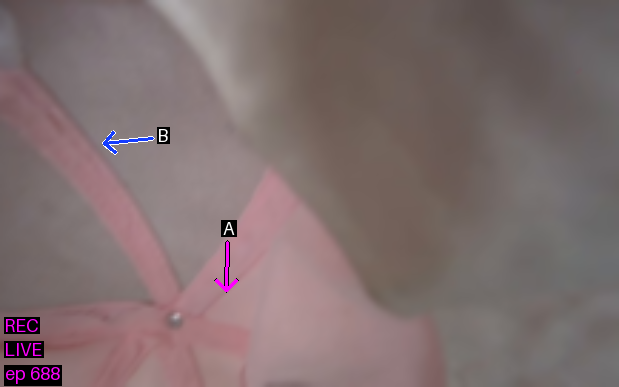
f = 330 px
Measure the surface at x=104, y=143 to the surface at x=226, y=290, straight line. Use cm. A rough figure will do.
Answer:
roughly 5 cm
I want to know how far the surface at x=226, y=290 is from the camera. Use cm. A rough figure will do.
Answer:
roughly 10 cm
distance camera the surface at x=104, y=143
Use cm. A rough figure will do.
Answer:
roughly 8 cm
